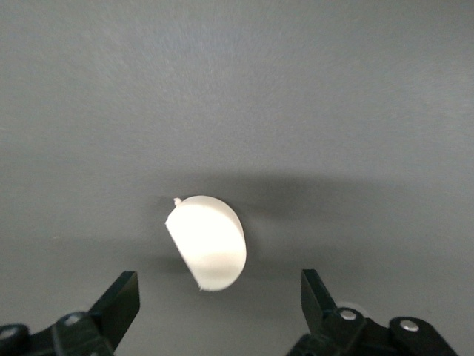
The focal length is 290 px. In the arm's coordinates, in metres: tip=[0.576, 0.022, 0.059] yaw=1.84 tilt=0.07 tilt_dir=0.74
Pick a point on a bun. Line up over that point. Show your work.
Bun: pixel (210, 242)
Spot straight below the gripper: (222, 266)
Offset right in the picture ~ -0.008 m
Offset up in the picture ~ 0.018 m
Picture right, in the arm's axes = (cos(yaw), sin(yaw)) = (cos(1.84), sin(1.84)) = (-0.266, 0.964)
Picture up, in the arm's axes = (-sin(yaw), cos(yaw)) = (-0.964, -0.266)
Move = offset right * picture right + offset up * picture up = -0.008 * (-0.266, 0.964) + 0.018 * (-0.964, -0.266) = (-0.015, -0.013) m
New position = tip + move = (0.576, 0.022) + (-0.015, -0.013) = (0.561, 0.009) m
Length of the move = sqrt((-0.015)**2 + (-0.013)**2) = 0.01985 m
Lined up already (within 0.02 m)? 0.01985 < 0.02, so yes
